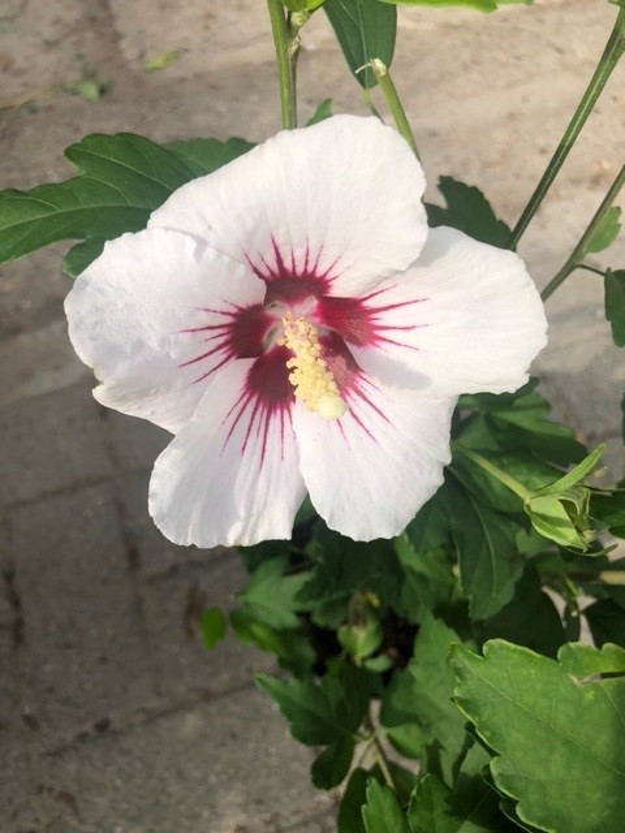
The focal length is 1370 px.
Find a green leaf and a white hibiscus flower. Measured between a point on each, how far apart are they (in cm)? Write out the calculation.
Green leaf: pixel (426, 700), depth ≈ 37.5 cm
White hibiscus flower: pixel (300, 339), depth ≈ 29.7 cm
Offset in the image plane ≈ 10.1 cm
Depth offset = 37.5 - 29.7 = 7.8 cm
Total distance = √(offset in the image plane² + depth offset²) = √(10.1² + 7.8²) = 12.8 cm
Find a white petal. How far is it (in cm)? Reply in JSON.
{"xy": [311, 204], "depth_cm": 26.5}
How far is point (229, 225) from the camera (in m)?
0.267
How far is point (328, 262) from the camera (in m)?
0.281
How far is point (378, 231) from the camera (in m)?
0.266
